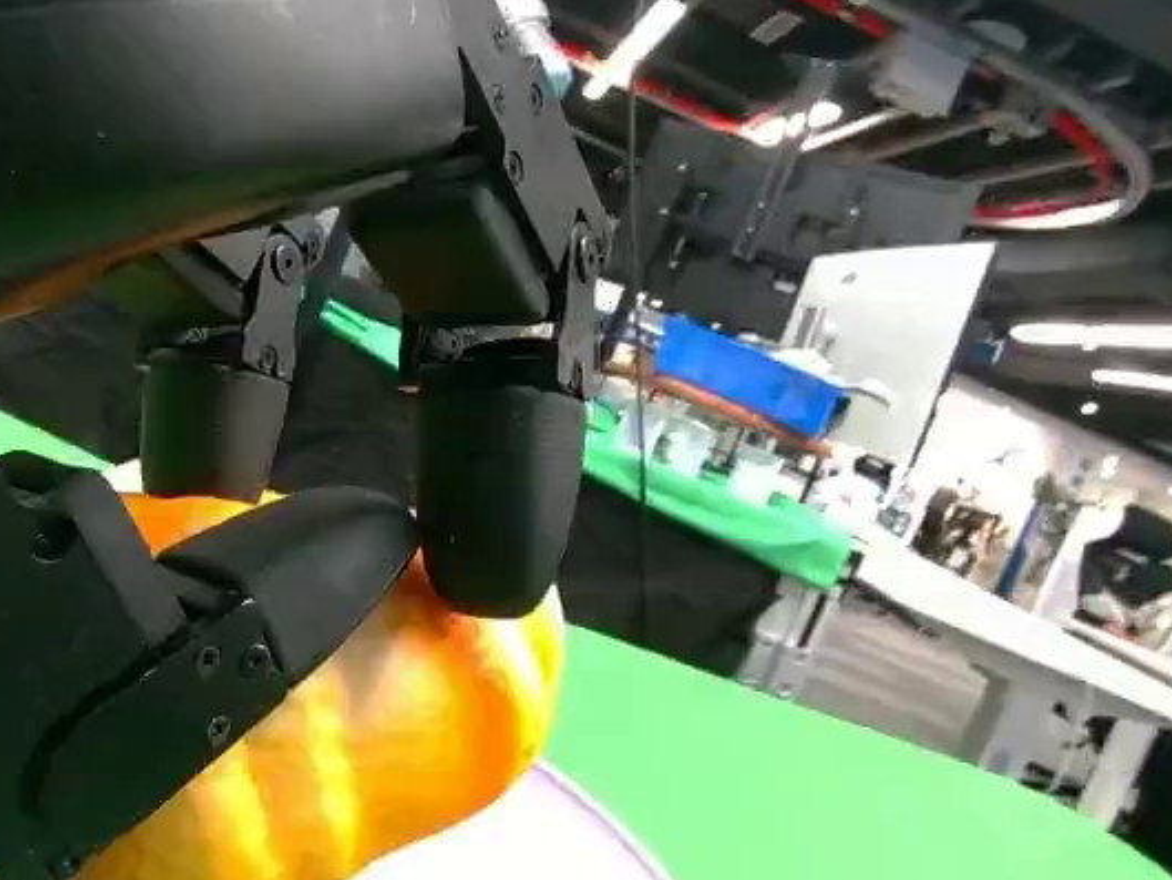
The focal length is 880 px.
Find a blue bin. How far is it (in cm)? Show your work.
Location: (758, 373)
Edge pixels: (658, 340), (834, 414)
Apparent size = sqrt((834 - 658)^2 + (414 - 340)^2) = 191 px
Actual size ≈ 23.8 cm
Depth = focal length * actual size / apparent size = 880 * 23.8 / 191 = 109.7 cm
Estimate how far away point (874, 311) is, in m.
1.511
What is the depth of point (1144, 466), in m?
4.974
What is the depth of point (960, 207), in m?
2.107
